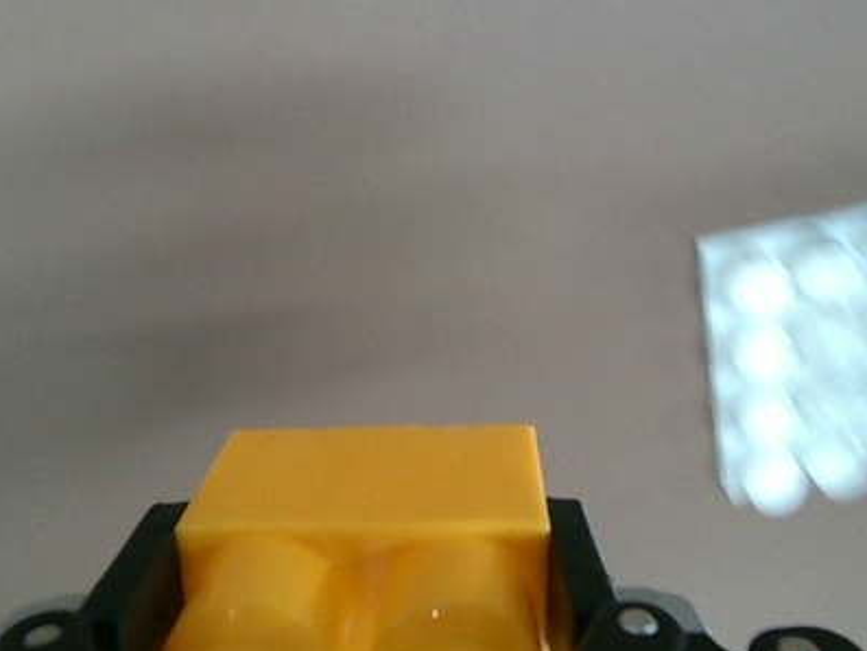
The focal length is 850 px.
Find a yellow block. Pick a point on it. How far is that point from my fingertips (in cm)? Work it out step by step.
Where the fingertips would meet: at (368, 537), depth ≈ 16.4 cm
Yellow block: at (367, 566), depth ≈ 13.5 cm
Ahead = object depth - fingertip depth = 13.5 - 16.4 = -2.9 cm
Right of the fingertips ≈ 0.2 cm
Down from the fingertips ≈ -0.6 cm
Total distance = √(ahead² + right² + down²) = √((-2.9)² + 0.2² + (-0.6)²) = 3.0 cm
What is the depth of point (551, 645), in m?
0.134
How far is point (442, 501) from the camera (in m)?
0.140
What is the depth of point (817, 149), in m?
0.357
